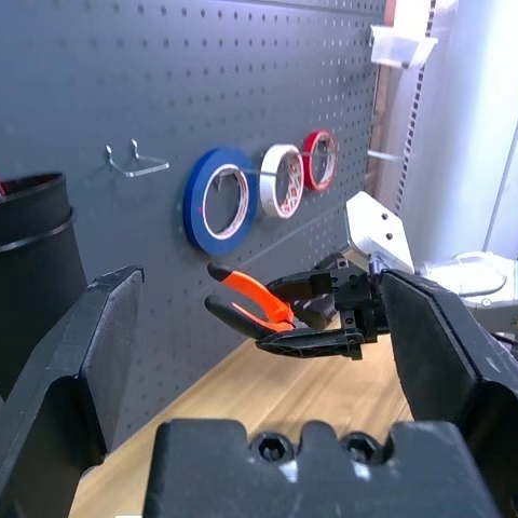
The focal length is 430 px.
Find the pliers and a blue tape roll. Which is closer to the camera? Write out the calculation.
Pliers: at (353, 288), depth ~ 34.3 cm
Blue tape roll: at (216, 243), depth ~ 46.5 cm
Comparison: 34.3 < 46.5
Answer: pliers
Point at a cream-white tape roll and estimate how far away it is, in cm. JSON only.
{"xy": [281, 153], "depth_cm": 49.9}
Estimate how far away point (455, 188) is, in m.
0.966
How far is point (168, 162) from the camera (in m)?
0.399
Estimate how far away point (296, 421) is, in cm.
47.1
